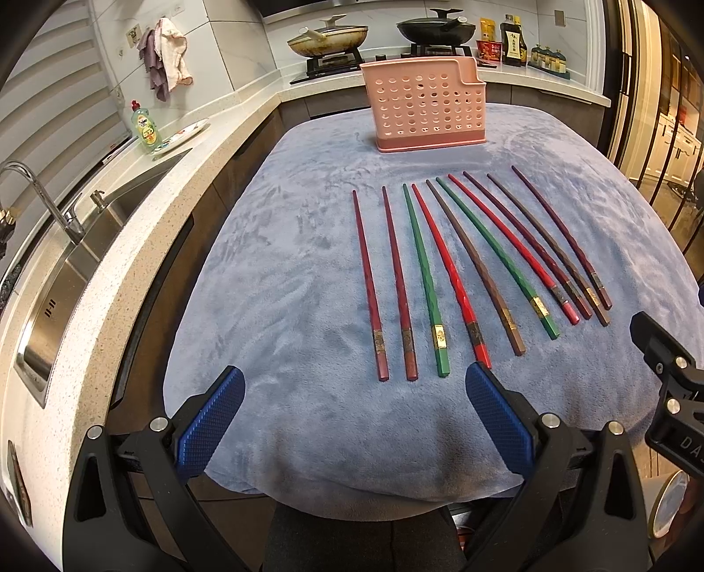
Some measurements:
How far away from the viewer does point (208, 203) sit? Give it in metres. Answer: 0.416 metres
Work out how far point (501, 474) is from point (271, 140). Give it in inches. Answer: 33.5 inches
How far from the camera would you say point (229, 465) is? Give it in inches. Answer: 6.4 inches
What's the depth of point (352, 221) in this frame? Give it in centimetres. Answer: 29.9 centimetres
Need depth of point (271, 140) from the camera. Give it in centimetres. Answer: 68.4 centimetres
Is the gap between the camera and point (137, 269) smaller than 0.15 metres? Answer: no
